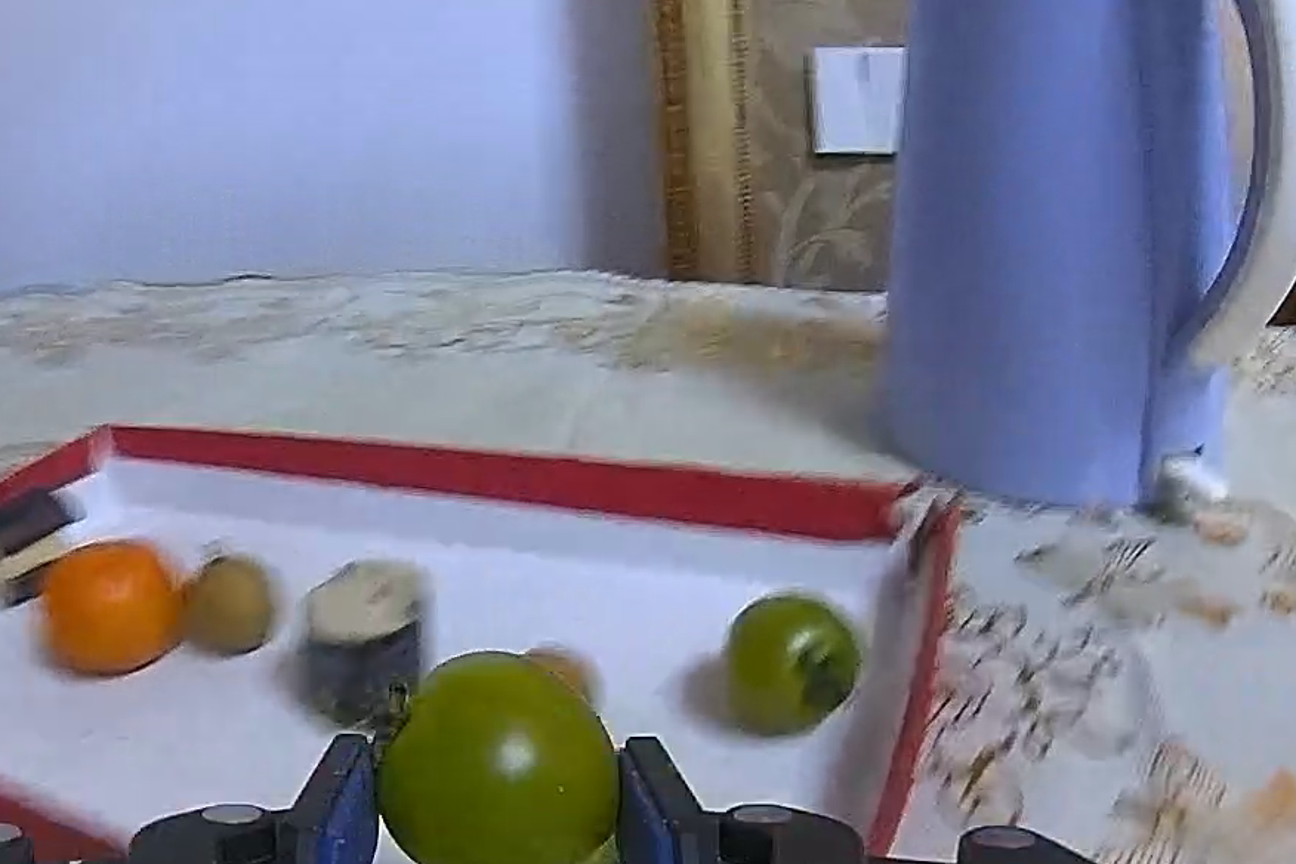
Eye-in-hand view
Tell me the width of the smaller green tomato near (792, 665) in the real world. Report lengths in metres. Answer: 0.033
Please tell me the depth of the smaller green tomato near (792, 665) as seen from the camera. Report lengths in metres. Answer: 0.251
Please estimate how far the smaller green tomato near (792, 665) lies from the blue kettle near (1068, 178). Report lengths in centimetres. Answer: 20.7
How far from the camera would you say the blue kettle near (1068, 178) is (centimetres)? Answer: 32.7
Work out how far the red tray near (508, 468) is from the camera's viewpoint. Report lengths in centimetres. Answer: 36.1
